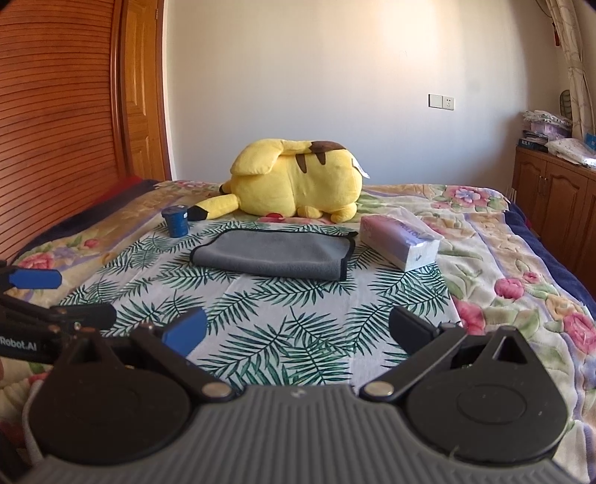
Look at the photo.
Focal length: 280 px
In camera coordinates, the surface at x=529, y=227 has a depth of 0.761 m.
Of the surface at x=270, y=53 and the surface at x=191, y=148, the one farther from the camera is the surface at x=191, y=148.
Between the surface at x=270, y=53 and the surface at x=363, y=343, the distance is 1.791 m.
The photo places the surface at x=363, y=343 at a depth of 0.326 m.
